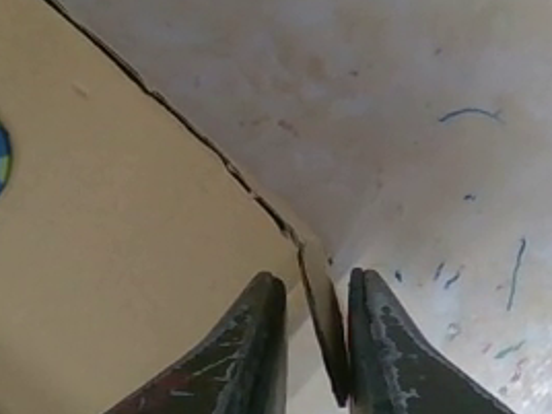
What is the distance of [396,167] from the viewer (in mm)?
297

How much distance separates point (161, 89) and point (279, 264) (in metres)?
0.073

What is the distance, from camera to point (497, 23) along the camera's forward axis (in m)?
0.287

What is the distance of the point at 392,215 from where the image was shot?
29.8cm

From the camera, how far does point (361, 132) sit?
0.298m

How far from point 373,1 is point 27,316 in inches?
6.47

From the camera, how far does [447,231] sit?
0.967 feet

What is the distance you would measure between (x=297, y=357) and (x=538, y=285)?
85 millimetres

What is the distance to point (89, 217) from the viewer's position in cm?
31.8

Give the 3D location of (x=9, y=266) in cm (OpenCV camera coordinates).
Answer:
(-9.4, 2.1, 32.5)

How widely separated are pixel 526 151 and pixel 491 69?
29 mm

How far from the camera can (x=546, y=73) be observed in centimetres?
28.5

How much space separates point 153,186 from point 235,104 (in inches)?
1.60

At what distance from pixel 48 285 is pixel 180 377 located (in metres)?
0.234

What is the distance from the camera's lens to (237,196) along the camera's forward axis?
0.307 m

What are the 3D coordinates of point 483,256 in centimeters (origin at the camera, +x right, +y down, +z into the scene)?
(6.9, 1.6, 29.3)

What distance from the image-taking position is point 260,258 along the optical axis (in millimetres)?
307

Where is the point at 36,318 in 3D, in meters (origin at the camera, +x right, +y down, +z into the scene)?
(-0.084, 0.039, 0.325)
